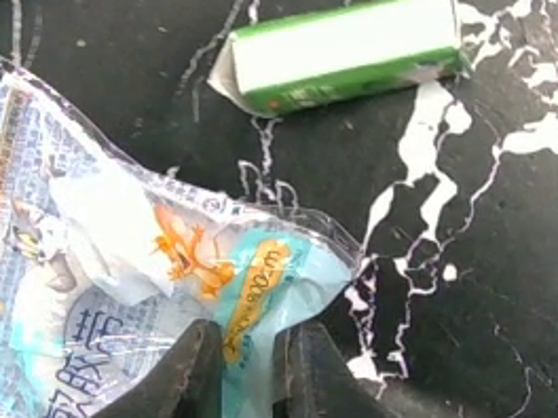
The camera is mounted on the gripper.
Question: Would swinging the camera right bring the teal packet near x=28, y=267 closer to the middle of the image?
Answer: no

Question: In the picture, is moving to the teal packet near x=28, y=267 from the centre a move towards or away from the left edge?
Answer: towards

